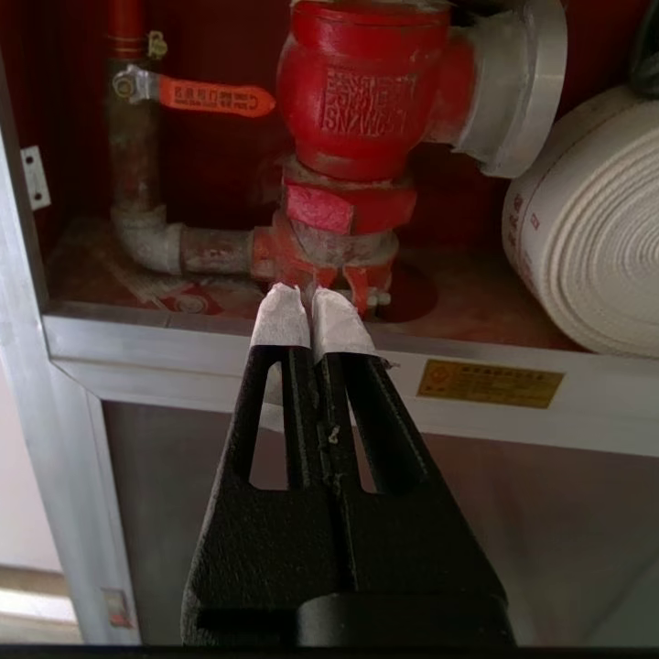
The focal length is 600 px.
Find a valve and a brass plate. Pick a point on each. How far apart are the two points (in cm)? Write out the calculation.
Valve: pixel (372, 87), depth ≈ 33.8 cm
Brass plate: pixel (489, 384), depth ≈ 41.1 cm
Offset in the image plane ≈ 20.1 cm
Depth offset = 41.1 - 33.8 = 7.3 cm
Total distance = √(offset in the image plane² + depth offset²) = √(20.1² + 7.3²) = 21.4 cm
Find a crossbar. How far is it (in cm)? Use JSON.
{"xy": [629, 403], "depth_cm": 40.6}
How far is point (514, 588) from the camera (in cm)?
56.8
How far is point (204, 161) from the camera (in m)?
0.498
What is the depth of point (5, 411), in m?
0.823
